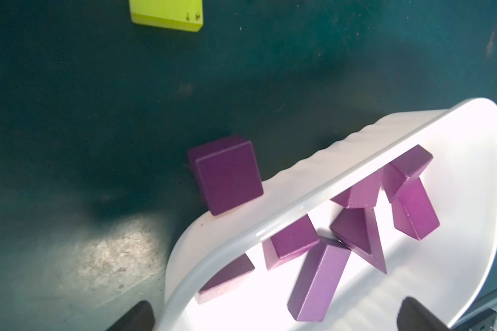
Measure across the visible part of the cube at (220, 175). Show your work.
Actual size ~ 3.0 cm
Edge pixels: (197, 184), (256, 164)
Apparent size = sqrt((256 - 197)**2 + (184 - 164)**2) = 62 px
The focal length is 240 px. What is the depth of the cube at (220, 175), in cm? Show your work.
Depth = focal length * actual size / apparent size = 240 * 3.0 / 62 = 11.6 cm
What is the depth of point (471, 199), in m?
0.197
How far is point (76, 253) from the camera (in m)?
0.122
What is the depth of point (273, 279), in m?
0.181
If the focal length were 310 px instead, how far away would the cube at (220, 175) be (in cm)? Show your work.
Depth = focal length * actual size / apparent size = 310 * 3.0 / 62 = 15.0 cm
